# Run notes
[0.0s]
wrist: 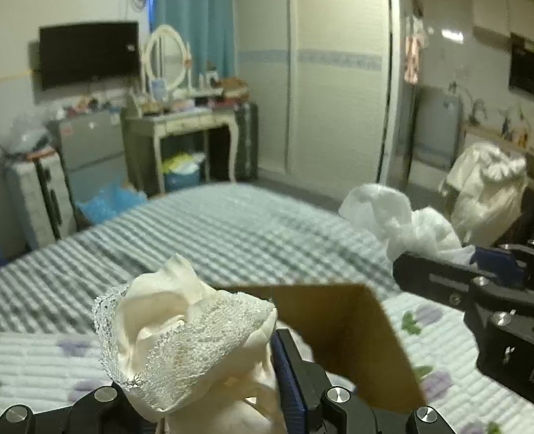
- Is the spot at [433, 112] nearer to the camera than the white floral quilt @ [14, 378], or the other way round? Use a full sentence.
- Of the white floral quilt @ [14, 378] and the spot at [433, 112], the lower depth value goes to the white floral quilt @ [14, 378].
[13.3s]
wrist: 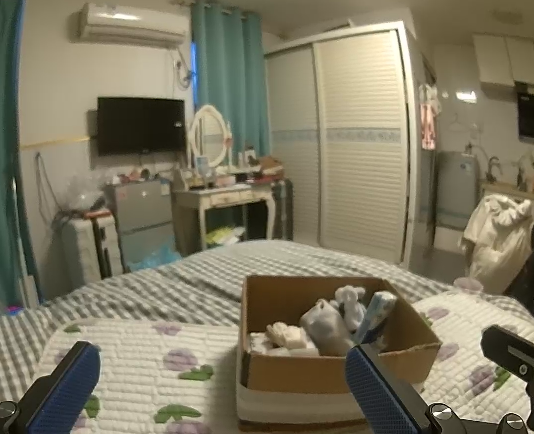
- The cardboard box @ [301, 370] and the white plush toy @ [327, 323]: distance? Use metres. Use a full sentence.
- The distance separating the cardboard box @ [301, 370] and the white plush toy @ [327, 323] is roughly 0.13 meters.
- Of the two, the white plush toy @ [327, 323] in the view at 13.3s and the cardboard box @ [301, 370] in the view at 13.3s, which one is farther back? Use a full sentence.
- Of the pair the white plush toy @ [327, 323] in the view at 13.3s and the cardboard box @ [301, 370] in the view at 13.3s, the one farther out is the white plush toy.
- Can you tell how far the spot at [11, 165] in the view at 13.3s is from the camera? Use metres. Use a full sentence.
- Along the camera's viewing axis, the spot at [11, 165] in the view at 13.3s is 1.48 meters out.
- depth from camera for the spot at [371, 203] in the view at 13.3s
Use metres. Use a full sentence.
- The depth of the spot at [371, 203] in the view at 13.3s is 2.44 meters.
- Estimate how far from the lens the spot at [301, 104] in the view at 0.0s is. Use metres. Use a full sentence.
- The photo places the spot at [301, 104] in the view at 0.0s at a depth of 2.39 meters.
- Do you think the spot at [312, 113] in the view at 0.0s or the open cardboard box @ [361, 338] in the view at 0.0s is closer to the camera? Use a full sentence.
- The spot at [312, 113] in the view at 0.0s and the open cardboard box @ [361, 338] in the view at 0.0s differ in depth, and the closer of them is the open cardboard box @ [361, 338] in the view at 0.0s.
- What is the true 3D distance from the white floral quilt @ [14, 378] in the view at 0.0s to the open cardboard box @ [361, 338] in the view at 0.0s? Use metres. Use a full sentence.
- The distance of the white floral quilt @ [14, 378] in the view at 0.0s from the open cardboard box @ [361, 338] in the view at 0.0s is about 0.40 meters.
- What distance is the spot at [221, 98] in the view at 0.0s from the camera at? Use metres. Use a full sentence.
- Measured from the camera, the spot at [221, 98] in the view at 0.0s is 2.23 meters away.
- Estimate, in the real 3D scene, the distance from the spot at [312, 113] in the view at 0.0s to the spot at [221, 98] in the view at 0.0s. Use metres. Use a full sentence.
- In the real scene, the spot at [312, 113] in the view at 0.0s and the spot at [221, 98] in the view at 0.0s are separated by 0.72 meters, point to point.
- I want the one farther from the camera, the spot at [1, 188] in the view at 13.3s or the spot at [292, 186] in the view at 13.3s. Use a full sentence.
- Between the spot at [1, 188] in the view at 13.3s and the spot at [292, 186] in the view at 13.3s, the more distant from the lens is the spot at [292, 186] in the view at 13.3s.
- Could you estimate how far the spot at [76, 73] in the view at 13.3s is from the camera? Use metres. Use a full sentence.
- By my estimate, the spot at [76, 73] in the view at 13.3s is 1.69 meters from the camera.
